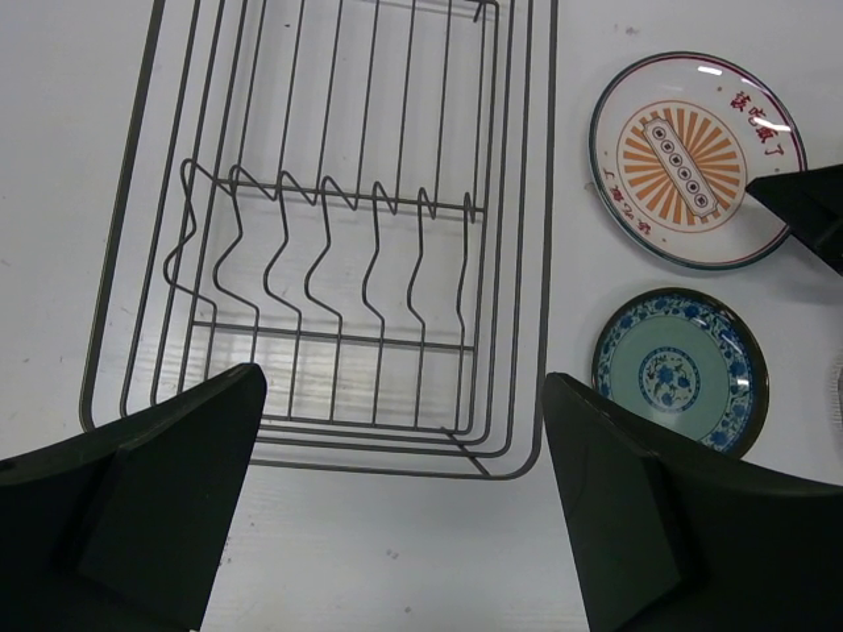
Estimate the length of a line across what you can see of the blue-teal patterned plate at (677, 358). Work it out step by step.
True size ≈ 14.7 cm
Opposite edges: (606, 325), (768, 398)
Size in pixels = √((768 - 606)² + (398 - 325)²) = 178 px
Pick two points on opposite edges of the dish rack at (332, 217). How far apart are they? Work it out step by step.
True size ≈ 34.5 cm
Opposite edges: (112, 220), (550, 242)
Size in pixels = √((550 - 112)² + (242 - 220)²) = 439 px
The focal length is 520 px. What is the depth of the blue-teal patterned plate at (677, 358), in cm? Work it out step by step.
Distance = focal length · true size / size in pixels = 520 · 14.7 / 178 = 42.9 cm
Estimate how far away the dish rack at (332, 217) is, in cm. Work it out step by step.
Distance = focal length · true size / size in pixels = 520 · 34.5 / 439 = 40.9 cm
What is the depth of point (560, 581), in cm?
38.7
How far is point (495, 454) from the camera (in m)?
0.396
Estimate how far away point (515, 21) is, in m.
0.461
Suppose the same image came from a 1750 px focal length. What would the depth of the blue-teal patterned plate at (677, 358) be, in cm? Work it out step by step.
Distance = focal length · true size / size in pixels = 1750 · 14.7 / 178 = 144.5 cm
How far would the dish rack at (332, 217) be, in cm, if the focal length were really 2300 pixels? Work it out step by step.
Distance = focal length · true size / size in pixels = 2300 · 34.5 / 439 = 180.8 cm
